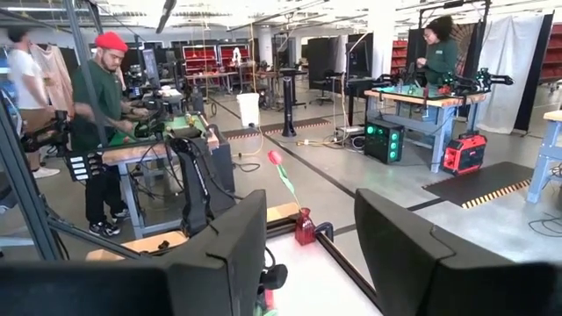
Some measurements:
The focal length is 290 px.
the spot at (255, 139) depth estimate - 4.91 metres
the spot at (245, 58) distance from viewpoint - 5.40 metres
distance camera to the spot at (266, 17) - 5.12 metres
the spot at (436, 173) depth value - 3.28 metres
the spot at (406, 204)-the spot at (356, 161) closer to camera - the spot at (406, 204)
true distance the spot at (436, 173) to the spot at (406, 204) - 0.88 metres
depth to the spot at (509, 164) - 3.40 metres
